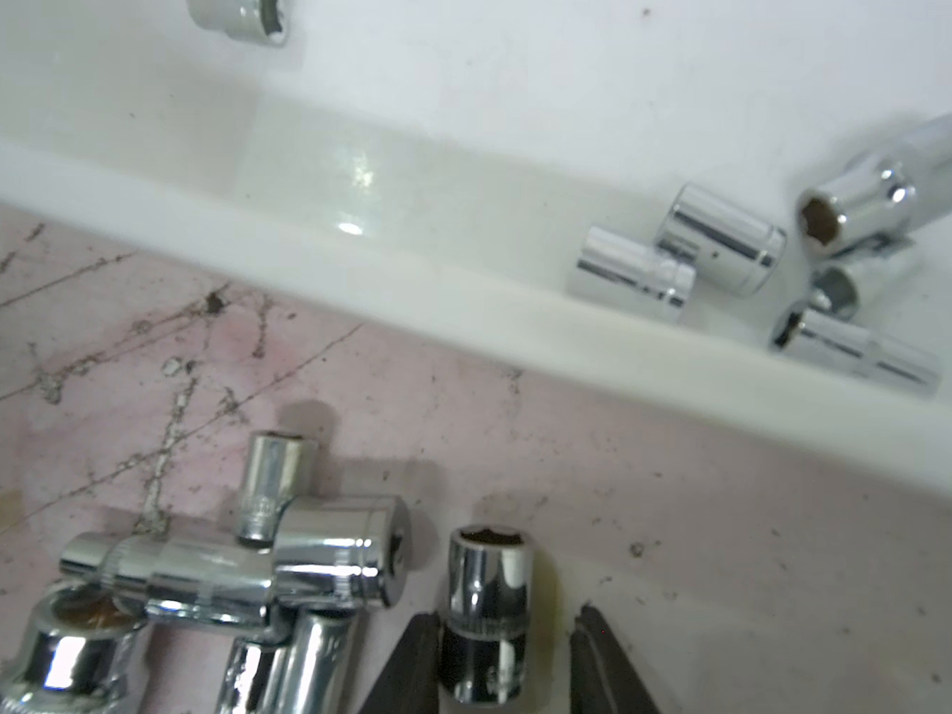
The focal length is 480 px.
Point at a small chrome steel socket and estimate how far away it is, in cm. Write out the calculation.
Position in the image: (487, 584)
Endpoints: (439, 612), (530, 619)
Size in the image = √((530 − 439)² + (619 − 612)²) = 91 px
Physical size ≈ 1.8 cm
Depth = focal length × physical size / size in the image = 480 × 1.8 / 91 = 9.5 cm
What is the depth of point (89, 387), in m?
0.115
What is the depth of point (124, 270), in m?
0.118
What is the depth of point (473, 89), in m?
0.109
